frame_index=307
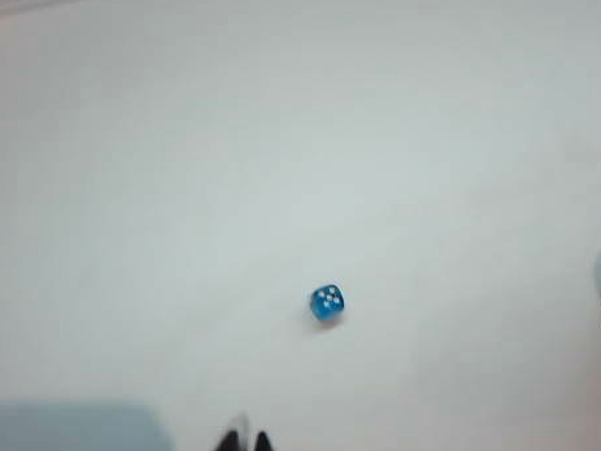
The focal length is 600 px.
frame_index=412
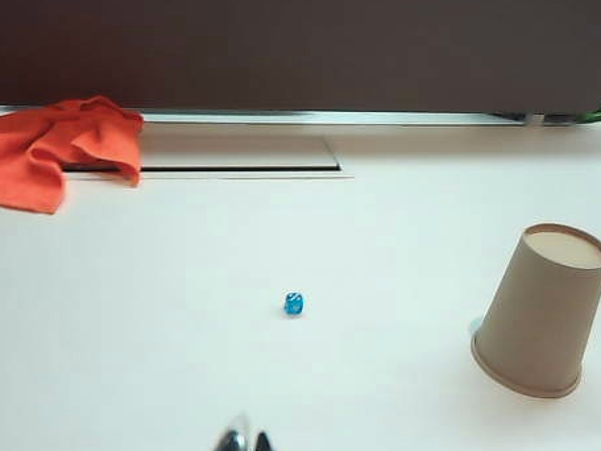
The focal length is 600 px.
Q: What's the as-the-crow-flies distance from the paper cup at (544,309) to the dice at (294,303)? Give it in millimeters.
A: Roughly 168 millimeters in a straight line.
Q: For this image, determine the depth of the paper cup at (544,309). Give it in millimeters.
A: Depth: 367 millimeters.
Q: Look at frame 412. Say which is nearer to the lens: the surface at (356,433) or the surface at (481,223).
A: The surface at (356,433) sits closer.
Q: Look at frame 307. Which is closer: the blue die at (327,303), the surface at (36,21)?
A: Should be the blue die at (327,303).
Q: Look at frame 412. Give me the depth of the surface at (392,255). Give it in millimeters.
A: It's roughly 518 millimeters from the lens.
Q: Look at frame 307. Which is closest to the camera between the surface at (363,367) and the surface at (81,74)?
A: I'd say the surface at (363,367).
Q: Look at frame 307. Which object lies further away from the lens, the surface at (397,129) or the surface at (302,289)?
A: The surface at (397,129) is the more distant one.
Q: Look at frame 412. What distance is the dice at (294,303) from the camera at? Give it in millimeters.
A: I'd say 435 millimeters.
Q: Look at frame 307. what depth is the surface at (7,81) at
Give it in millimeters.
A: 308 millimeters, roughly.
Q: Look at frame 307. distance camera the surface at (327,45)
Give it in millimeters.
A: Roughly 338 millimeters from the viewpoint.
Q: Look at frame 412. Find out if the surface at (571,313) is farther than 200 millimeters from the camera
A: yes
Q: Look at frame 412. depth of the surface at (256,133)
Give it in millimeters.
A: I'd estimate 725 millimeters.
